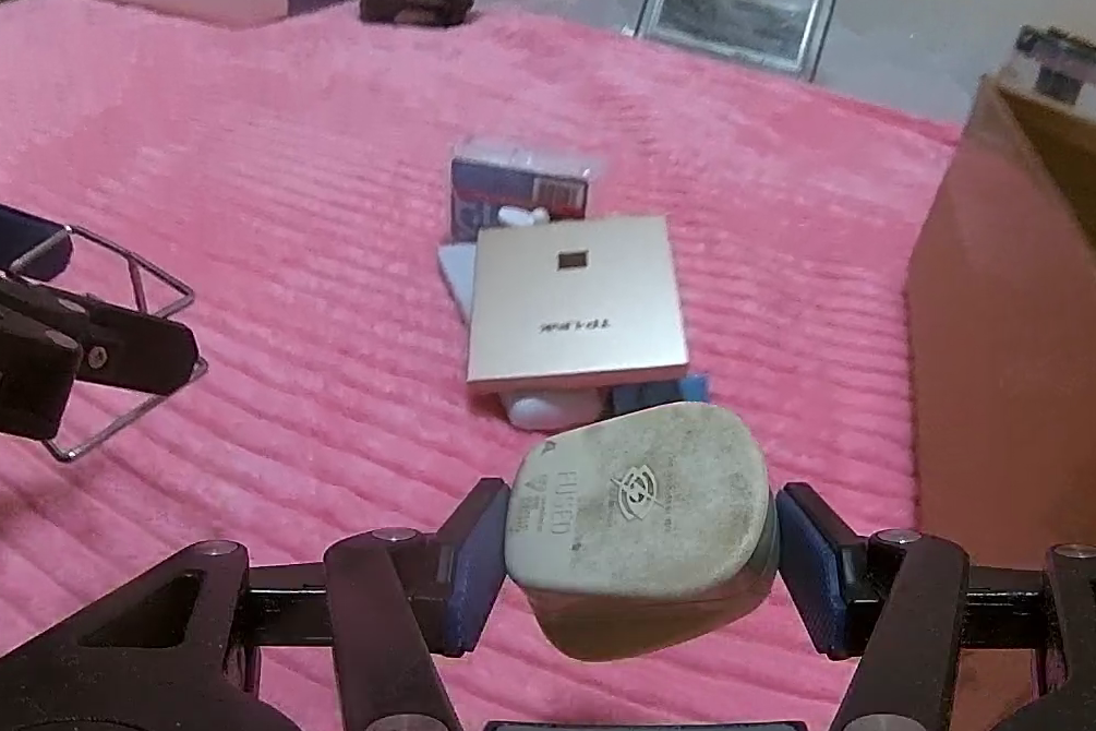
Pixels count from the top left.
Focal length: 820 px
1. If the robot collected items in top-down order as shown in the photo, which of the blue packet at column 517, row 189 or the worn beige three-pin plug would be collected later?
the worn beige three-pin plug
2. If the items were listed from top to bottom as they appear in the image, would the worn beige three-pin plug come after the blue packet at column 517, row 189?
yes
